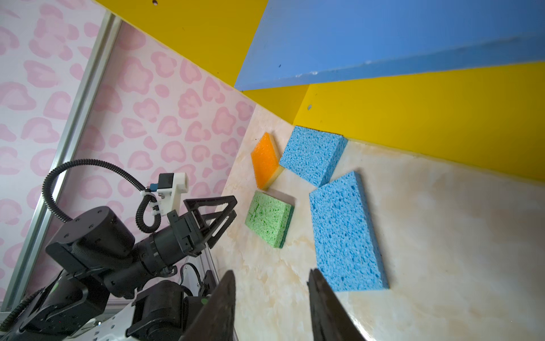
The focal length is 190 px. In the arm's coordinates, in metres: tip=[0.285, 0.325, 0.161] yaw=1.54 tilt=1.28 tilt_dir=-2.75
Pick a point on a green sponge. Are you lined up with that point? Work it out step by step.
Green sponge: pixel (269, 212)
Going straight down, the gripper lands at: (406, 291)
Gap right in the picture ≈ -0.172 m
Gap up in the picture ≈ 0.123 m
Picture right, in the arm's axes = (cos(yaw), sin(yaw)) = (cos(1.54), sin(1.54)) = (0.031, 1.000)
Picture up, in the arm's axes = (-sin(yaw), cos(yaw)) = (-1.000, 0.031)
Move = gap right × picture right + gap up × picture up = -0.172 × (0.031, 1.000) + 0.123 × (-1.000, 0.031) = (-0.128, -0.168) m
Goal = tip + move = (0.285, 0.325) + (-0.128, -0.168) = (0.157, 0.157) m
Distance to move = √((-0.128)² + (-0.168)²) = 0.211 m
Lined up (within 0.02 m)? 0.211 ≥ 0.02, so no
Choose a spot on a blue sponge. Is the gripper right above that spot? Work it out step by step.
Blue sponge: pixel (349, 258)
Going straight down, the gripper lands at: (406, 291)
Gap right in the picture ≈ -0.040 m
Gap up in the picture ≈ 0.031 m
Picture right, in the arm's axes = (cos(yaw), sin(yaw)) = (cos(1.54), sin(1.54)) = (0.031, 1.000)
Picture up, in the arm's axes = (-sin(yaw), cos(yaw)) = (-1.000, 0.031)
Move = gap right × picture right + gap up × picture up = -0.040 × (0.031, 1.000) + 0.031 × (-1.000, 0.031) = (-0.032, -0.039) m
Goal = tip + move = (0.285, 0.325) + (-0.032, -0.039) = (0.253, 0.286) m
Distance to move = √((-0.032)² + (-0.039)²) = 0.050 m
Lined up (within 0.02 m)? 0.050 ≥ 0.02, so no
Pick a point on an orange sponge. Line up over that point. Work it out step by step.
Orange sponge: pixel (267, 168)
Going straight down, the gripper lands at: (406, 291)
Gap right in the picture ≈ -0.176 m
Gap up in the picture ≈ 0.214 m
Picture right, in the arm's axes = (cos(yaw), sin(yaw)) = (cos(1.54), sin(1.54)) = (0.031, 1.000)
Picture up, in the arm's axes = (-sin(yaw), cos(yaw)) = (-1.000, 0.031)
Move = gap right × picture right + gap up × picture up = -0.176 × (0.031, 1.000) + 0.214 × (-1.000, 0.031) = (-0.219, -0.169) m
Goal = tip + move = (0.285, 0.325) + (-0.219, -0.169) = (0.066, 0.156) m
Distance to move = √((-0.219)² + (-0.169)²) = 0.277 m
Lined up before the move (within 0.02 m)? 0.277 ≥ 0.02, so no
